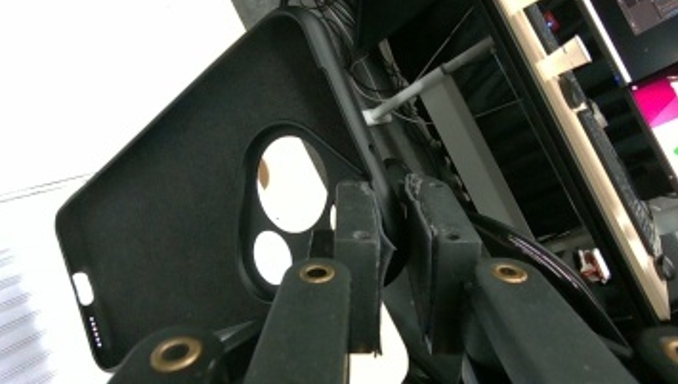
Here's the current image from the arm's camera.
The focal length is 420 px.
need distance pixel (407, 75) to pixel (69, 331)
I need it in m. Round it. about 1.9 m
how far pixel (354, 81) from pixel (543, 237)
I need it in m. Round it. about 1.1 m
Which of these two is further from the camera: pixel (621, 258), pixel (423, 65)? pixel (423, 65)
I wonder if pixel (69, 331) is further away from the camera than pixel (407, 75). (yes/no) no
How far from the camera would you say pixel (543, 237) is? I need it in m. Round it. about 1.8 m
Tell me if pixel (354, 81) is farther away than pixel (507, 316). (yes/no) yes
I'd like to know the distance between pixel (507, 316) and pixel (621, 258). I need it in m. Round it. about 1.0 m
